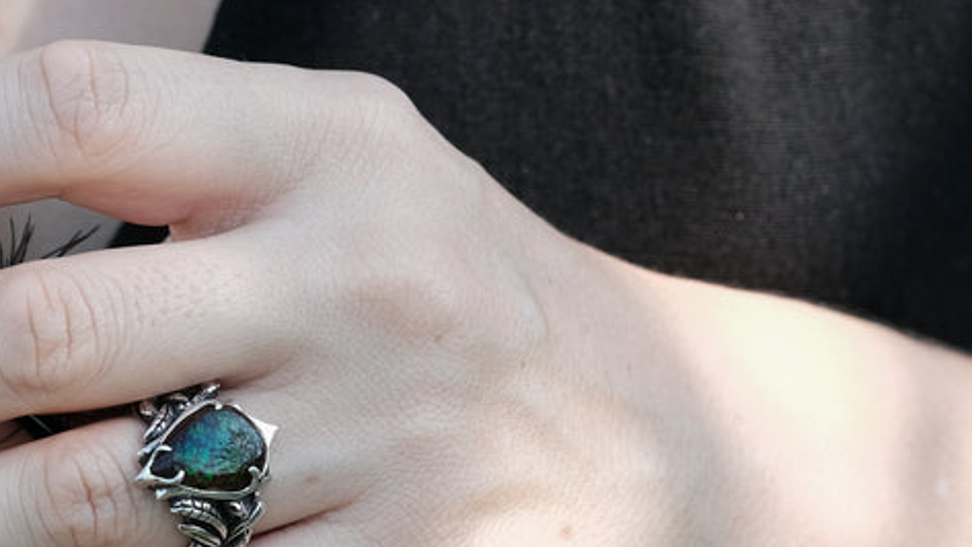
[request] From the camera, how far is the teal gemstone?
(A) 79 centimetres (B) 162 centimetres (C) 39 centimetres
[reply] C
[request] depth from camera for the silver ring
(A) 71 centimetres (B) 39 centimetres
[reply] B
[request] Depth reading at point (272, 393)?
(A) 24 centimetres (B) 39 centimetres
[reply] B
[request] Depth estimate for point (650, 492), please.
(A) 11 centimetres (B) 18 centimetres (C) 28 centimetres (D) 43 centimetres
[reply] D
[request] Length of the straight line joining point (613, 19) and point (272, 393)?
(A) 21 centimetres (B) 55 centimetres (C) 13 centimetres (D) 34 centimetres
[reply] C
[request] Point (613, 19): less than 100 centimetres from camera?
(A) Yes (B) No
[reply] A
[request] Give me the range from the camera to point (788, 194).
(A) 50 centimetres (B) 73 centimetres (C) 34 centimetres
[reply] A
